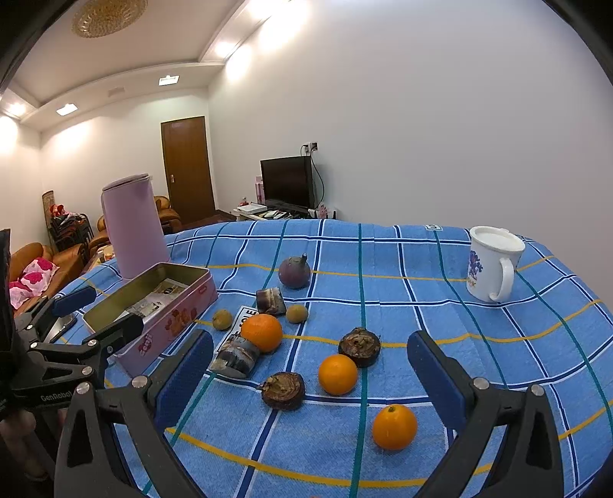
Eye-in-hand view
Suppose the arm on whichever side of the frame is closer handles the white mug. Is that the left-side arm?
No
Suppose a pointer is wrongly resting on the white mug instead of the small orange at (394, 426). To fix it, should it slide right or left in the picture?
Left
Would a stick that only spans the distance from the camera to the pink cylinder at (128, 203) be long enough to touch the white mug from the camera?
Yes
To shift a zoomed-in viewing window from the pink cylinder at (128, 203) over to the small orange at (394, 426), would the window move left or right?
Right
If the camera faces along -z, as in OpenGL, which would have the larger z coordinate, the small orange at (394, 426) or the white mug?
The small orange
